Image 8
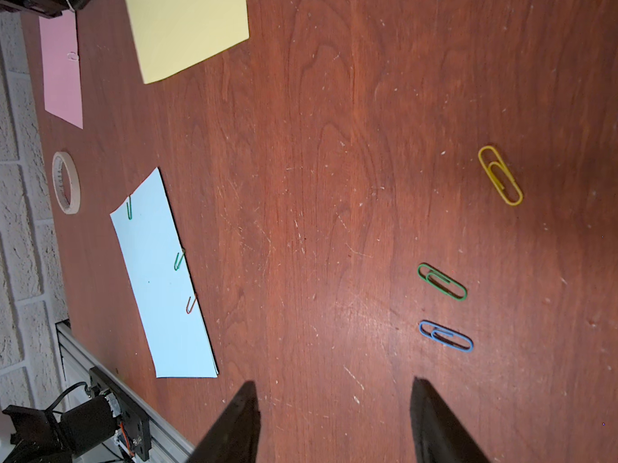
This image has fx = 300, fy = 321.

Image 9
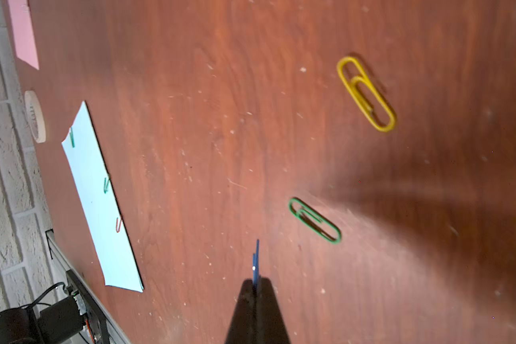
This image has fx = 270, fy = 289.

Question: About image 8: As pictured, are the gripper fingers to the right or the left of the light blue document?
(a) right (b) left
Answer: a

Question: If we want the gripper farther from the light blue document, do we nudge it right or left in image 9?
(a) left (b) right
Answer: b

